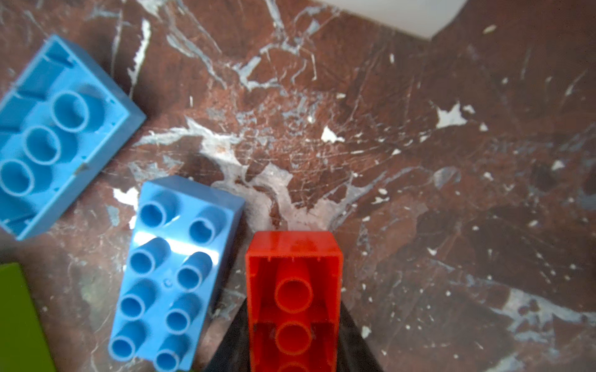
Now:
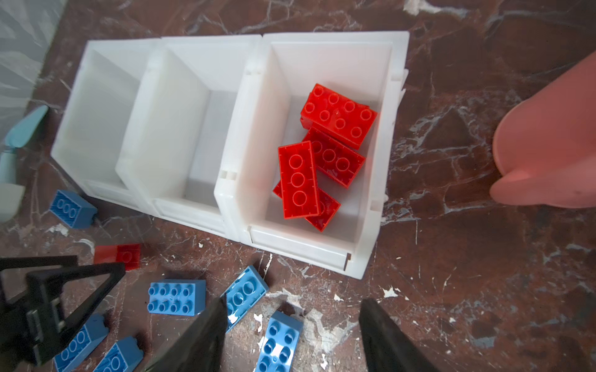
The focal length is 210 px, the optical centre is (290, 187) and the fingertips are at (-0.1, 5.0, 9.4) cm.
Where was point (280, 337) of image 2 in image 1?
[179, 228]
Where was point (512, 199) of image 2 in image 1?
out of view
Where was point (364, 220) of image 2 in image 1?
out of view
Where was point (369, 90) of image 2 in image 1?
out of view
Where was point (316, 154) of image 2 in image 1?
out of view
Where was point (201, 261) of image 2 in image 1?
out of view
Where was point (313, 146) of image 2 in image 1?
out of view
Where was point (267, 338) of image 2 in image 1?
[139, 237]
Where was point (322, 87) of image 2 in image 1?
out of view
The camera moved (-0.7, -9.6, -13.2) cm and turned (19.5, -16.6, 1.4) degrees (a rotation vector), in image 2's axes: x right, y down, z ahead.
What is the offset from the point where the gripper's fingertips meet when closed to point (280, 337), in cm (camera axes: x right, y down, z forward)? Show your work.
In image 1: (179, 228)
Lens distortion: small
Without the rotation = (179, 228) rotated by (-19.5, 16.6, -1.4) degrees = (241, 304)
Parallax in x = 241 - 280 = -39 px
Pixels from centre = 241 - 290 = -49 px
Depth = (focal length × move right - pixels from centre × move ahead) / parallax = (210 × (-0.7) - (-49) × (-13.2)) / (-39) = (-147 - 646.8) / (-39) = -793.8 / (-39) = 20.4 cm
Right of the camera ≈ -0.9 cm
Down from the camera ≈ 13.6 cm
From the fingertips = (right, down, depth) - fingertips = (-0.9, 13.6, 20.4) - (-0.1, 5.0, 9.4) = (-0.8, 8.6, 11.0) cm
Between the fingers? no
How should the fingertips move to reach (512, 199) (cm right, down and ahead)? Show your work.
In image 1: out of view, so can't triangulate
Depth by eye ≈ 14.8 cm
Right of the camera = (x - centre x) × depth / focal length = (512 - 290) × 14.8 / 210 = 15.6 cm
Down from the camera = (y - centre y) × depth / focal length = (199 - 187) × 14.8 / 210 = 0.8 cm
From the fingertips = (right, down, depth) - fingertips = (15.6, 0.8, 14.8) - (-0.1, 5.0, 9.4) = (15.7, -4.2, 5.4) cm
Between the fingers? no
